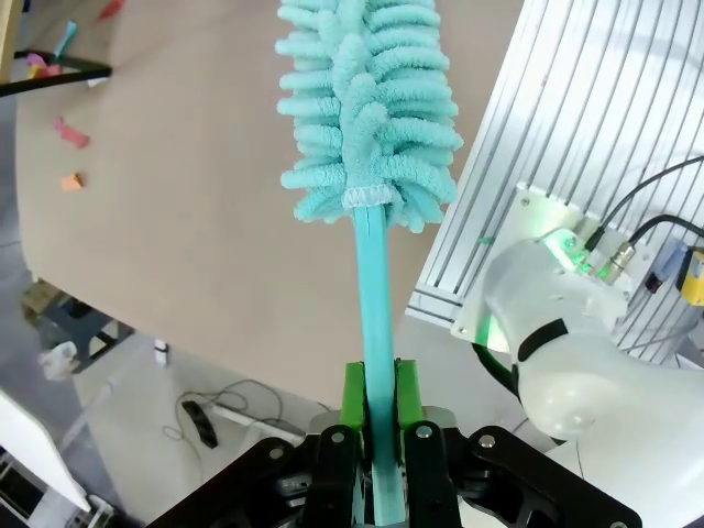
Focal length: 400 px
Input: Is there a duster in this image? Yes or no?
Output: Yes.
